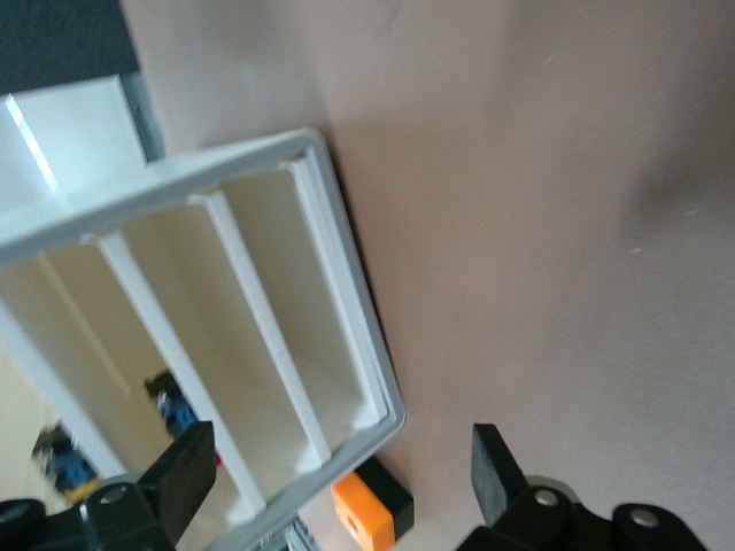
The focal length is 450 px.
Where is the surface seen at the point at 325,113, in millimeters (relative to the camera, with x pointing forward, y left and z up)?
(317, 32, 119)

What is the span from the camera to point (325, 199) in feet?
1.115

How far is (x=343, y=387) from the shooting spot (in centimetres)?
43.5

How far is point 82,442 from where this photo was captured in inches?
10.47

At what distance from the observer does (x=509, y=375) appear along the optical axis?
0.922 ft

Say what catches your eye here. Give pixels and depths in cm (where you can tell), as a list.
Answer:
- drawer (213, 333)
- orange box (366, 512): 48.9 cm

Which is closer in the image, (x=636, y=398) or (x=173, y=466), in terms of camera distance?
(x=173, y=466)

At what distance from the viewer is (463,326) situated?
29.6cm

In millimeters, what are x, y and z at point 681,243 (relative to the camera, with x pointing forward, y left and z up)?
(168, -118, 14)

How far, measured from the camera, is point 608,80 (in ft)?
0.538

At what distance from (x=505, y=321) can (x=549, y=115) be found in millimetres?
121

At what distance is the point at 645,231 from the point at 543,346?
0.299ft

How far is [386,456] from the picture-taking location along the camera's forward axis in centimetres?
51.1

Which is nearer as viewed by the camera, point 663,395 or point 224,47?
point 663,395

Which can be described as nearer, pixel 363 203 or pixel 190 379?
pixel 190 379

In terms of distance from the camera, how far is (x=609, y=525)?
10.1cm

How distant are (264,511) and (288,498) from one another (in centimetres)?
2.1

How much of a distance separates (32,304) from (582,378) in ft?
1.035
